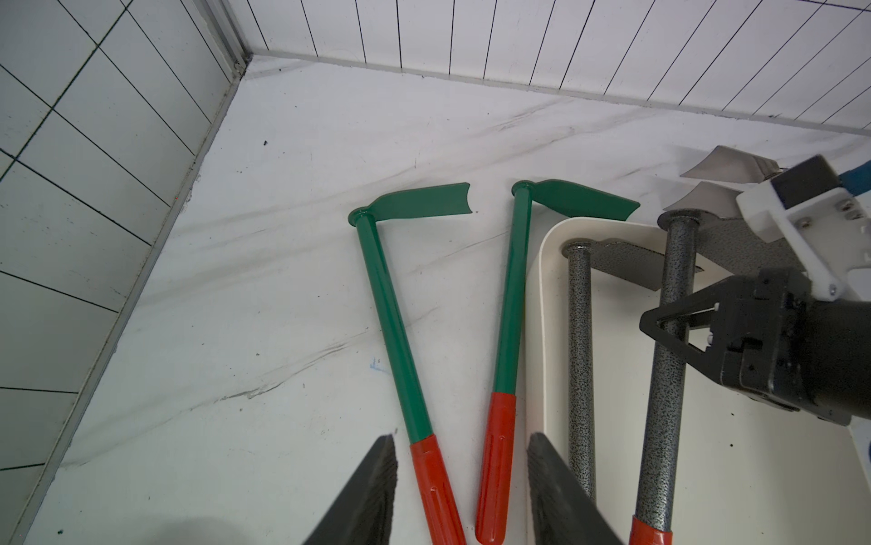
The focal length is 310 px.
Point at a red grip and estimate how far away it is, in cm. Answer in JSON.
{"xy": [491, 521], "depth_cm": 24.6}
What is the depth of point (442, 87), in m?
0.46
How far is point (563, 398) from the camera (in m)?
0.30
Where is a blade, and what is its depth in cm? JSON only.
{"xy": [573, 199], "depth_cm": 35.6}
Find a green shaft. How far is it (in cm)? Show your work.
Location: (415, 415)
Edges: (362, 214), (422, 439)
Size in pixels = √((422 − 362)² + (439 − 214)²) = 233 px
Real size ≈ 22.0 cm
Distance = focal length × real size / size in pixels = 310 × 22.0 / 233 = 29.3 cm
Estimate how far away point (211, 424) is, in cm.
26.8
